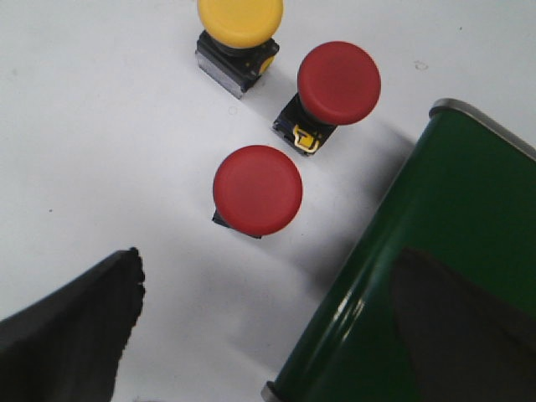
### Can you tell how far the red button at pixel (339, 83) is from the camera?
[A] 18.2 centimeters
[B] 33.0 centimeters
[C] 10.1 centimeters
A

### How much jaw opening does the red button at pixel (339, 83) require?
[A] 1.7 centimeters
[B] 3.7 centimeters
B

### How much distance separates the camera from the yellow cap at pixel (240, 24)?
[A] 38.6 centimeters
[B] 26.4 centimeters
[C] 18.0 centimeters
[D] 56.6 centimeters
C

